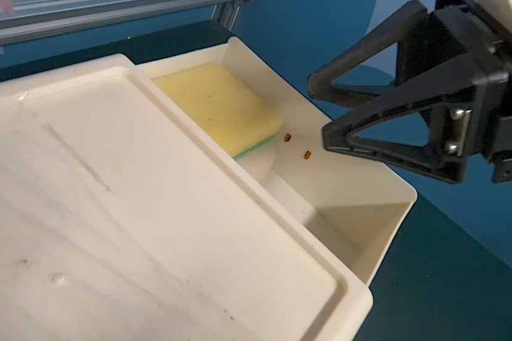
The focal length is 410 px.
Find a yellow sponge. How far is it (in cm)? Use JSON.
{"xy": [225, 107], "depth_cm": 29.3}
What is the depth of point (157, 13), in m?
0.606
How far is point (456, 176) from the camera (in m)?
0.225
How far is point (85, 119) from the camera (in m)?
0.187
